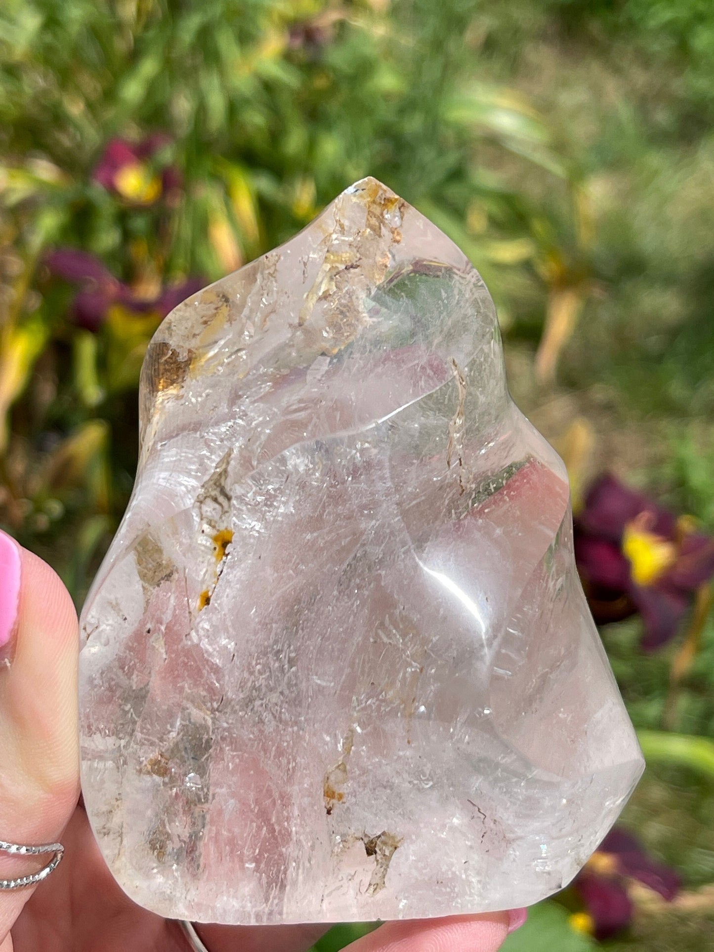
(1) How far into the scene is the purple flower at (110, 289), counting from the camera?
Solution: 0.750 m
